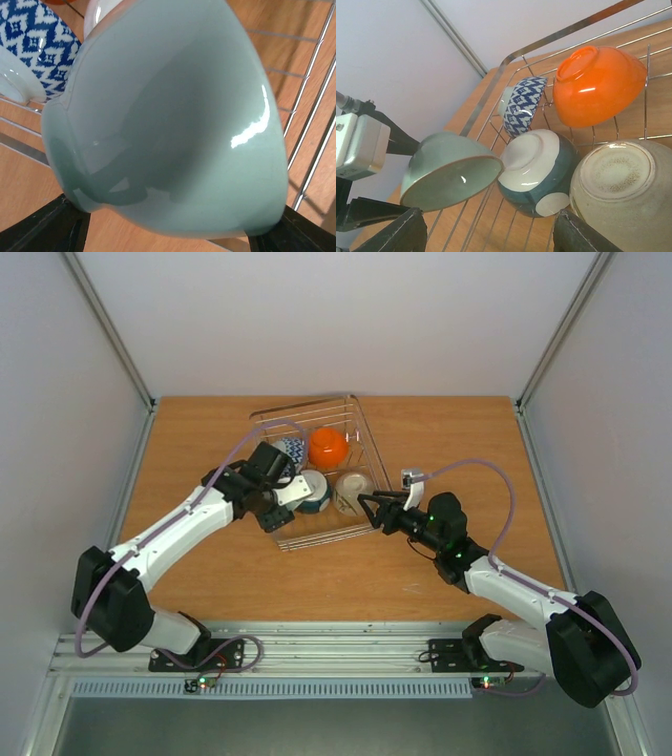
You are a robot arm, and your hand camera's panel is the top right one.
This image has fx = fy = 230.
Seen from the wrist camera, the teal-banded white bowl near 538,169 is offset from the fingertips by 5.3 centimetres right.
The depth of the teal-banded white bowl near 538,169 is 25.8 centimetres.
